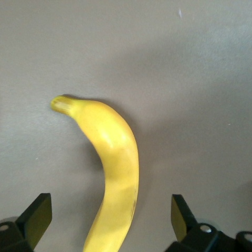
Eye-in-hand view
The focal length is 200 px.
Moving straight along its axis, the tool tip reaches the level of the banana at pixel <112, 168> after 0.025 meters.
